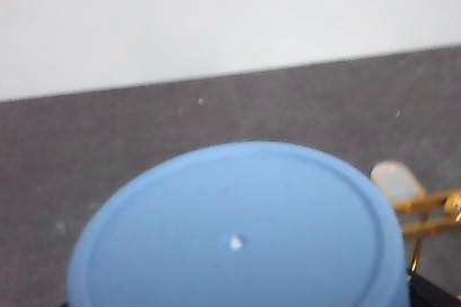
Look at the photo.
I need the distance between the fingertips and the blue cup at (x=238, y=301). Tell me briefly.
About 5.4 centimetres straight-line.

